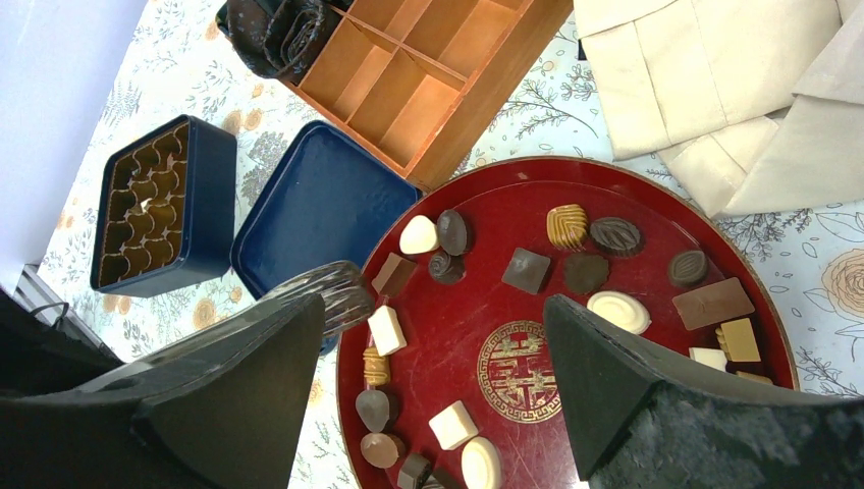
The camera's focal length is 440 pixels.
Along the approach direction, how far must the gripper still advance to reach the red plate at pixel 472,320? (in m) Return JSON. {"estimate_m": 0.093}
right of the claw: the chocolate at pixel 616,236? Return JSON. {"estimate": true}
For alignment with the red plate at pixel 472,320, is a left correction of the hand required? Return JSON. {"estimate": false}
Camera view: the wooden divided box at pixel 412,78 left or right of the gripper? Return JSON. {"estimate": "left"}
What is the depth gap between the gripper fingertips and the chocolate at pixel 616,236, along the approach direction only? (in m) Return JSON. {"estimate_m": 0.108}
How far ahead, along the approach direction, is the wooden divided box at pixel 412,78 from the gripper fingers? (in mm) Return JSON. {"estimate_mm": 294}
